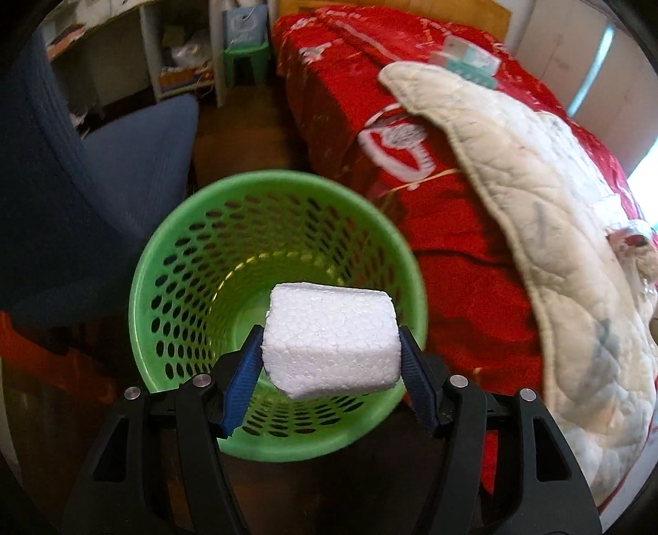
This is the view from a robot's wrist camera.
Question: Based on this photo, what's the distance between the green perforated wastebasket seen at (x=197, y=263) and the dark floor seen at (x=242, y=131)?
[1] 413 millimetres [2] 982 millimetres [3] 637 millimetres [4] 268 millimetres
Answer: 2

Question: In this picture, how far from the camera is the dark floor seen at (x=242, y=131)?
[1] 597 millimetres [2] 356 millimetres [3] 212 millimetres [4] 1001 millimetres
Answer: 4

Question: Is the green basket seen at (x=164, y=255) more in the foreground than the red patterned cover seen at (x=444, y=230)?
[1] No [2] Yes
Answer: 2

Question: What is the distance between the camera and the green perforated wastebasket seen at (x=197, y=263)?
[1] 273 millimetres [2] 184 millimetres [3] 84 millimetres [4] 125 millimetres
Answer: 1

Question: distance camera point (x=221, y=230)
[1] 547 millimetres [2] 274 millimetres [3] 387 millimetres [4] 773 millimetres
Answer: 2

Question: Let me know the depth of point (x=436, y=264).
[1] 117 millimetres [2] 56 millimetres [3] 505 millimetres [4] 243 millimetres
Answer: 4

